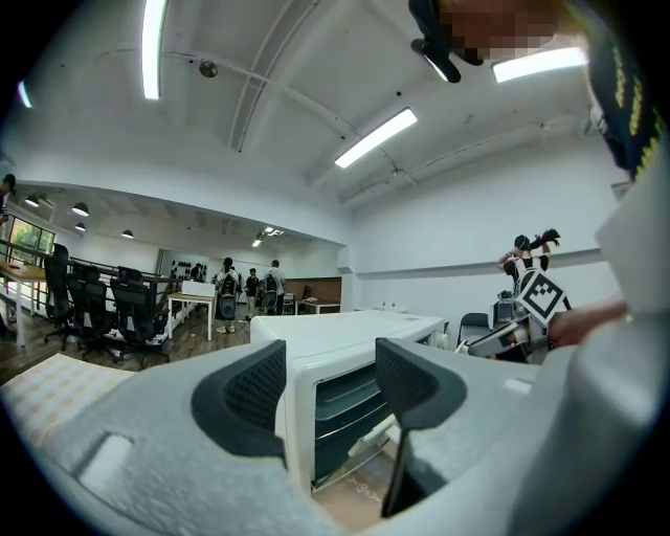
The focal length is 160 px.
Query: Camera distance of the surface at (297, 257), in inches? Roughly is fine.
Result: around 219 in
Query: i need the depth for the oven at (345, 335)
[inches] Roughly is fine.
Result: around 9 in
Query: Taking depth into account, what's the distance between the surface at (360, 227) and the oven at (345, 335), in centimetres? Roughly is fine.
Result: around 362 cm
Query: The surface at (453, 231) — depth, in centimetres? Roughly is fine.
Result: around 206 cm
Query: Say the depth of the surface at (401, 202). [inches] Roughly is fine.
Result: around 112 in
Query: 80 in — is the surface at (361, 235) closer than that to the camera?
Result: no
